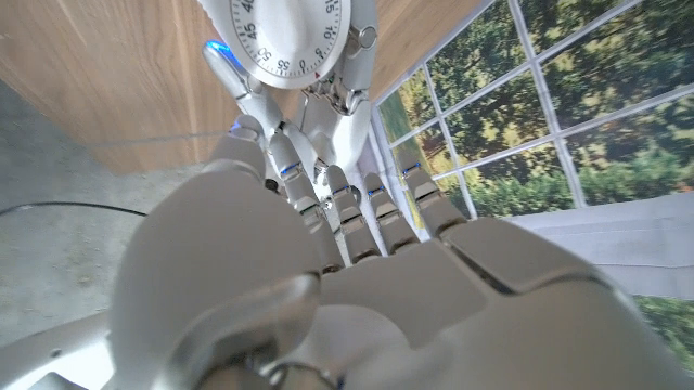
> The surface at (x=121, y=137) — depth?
About 55.2cm
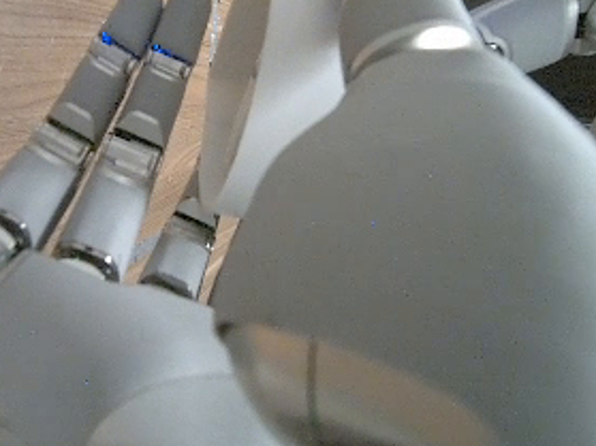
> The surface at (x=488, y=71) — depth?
About 7.2cm
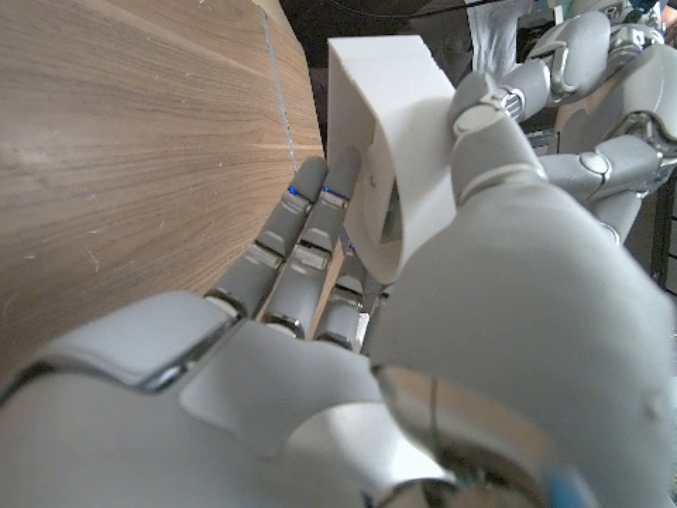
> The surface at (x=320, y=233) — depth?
About 12.1cm
